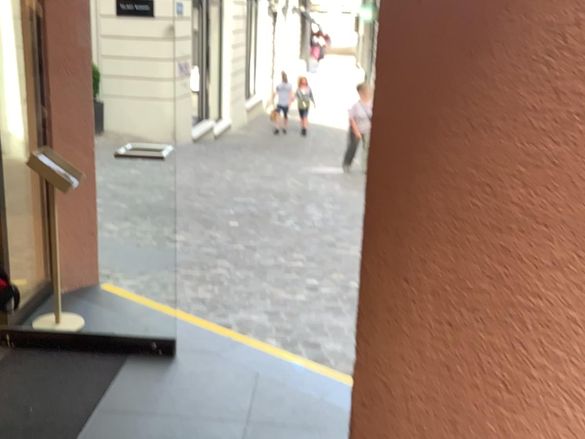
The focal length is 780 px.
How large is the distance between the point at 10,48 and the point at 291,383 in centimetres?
227

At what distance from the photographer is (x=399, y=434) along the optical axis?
2.22 metres

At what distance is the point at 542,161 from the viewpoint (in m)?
1.80

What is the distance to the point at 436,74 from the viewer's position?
1.94 meters

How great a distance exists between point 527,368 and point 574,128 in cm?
59

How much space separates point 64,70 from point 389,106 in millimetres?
2575

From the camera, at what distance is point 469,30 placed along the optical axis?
1.86 m

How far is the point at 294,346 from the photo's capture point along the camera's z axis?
3858mm

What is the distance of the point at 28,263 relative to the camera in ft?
13.5

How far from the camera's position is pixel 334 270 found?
16.1 ft

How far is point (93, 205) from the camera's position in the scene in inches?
175

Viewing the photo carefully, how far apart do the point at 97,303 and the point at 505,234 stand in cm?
255

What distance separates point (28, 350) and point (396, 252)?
80.3 inches

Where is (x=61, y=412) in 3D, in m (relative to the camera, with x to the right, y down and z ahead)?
(-0.89, 0.74, 2.94)

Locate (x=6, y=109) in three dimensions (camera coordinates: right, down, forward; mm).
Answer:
(-1536, -588, 4123)

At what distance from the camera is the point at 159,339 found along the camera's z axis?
350cm

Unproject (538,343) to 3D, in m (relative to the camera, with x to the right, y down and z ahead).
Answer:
(0.58, 0.30, 1.89)

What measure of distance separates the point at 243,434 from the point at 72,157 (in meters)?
2.06
